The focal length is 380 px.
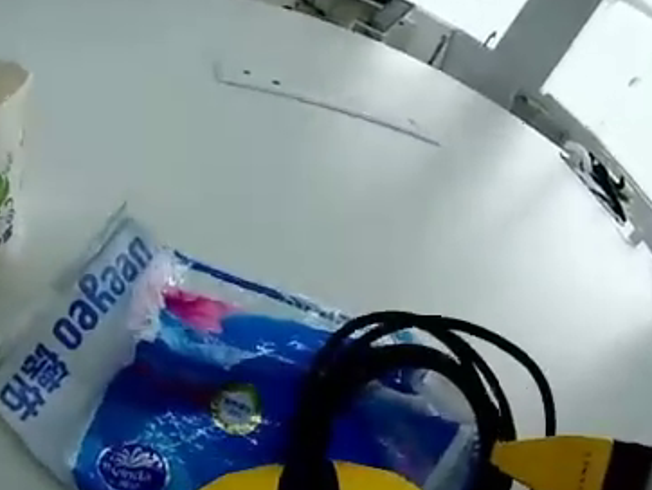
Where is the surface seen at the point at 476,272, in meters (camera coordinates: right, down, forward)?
(0.124, 0.020, 0.296)

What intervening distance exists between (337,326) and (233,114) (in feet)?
0.708

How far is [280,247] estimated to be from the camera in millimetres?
215

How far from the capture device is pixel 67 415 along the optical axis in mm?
95

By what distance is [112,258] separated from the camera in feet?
0.435

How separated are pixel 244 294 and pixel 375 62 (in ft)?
2.202

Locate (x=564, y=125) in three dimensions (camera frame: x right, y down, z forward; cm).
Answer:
(169.0, -91.0, 223.3)

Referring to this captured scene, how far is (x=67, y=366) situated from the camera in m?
0.106

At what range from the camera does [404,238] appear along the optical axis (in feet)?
0.914

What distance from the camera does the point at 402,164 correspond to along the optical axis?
0.372m

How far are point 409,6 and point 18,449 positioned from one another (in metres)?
3.330

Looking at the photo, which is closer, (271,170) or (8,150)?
(8,150)

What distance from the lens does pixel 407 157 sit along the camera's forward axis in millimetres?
391

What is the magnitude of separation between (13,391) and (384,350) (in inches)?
5.49

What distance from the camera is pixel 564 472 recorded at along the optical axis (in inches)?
3.44

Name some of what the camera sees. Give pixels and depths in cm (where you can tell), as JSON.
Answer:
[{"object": "coiled black cable", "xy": [489, 408]}, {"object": "blue snack packet", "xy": [172, 409], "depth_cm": 10.9}, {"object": "thin white strip", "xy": [325, 103], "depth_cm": 39.8}, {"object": "white round table", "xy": [172, 193], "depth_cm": 20.8}]

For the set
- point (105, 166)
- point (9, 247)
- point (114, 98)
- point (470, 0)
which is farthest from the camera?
point (470, 0)
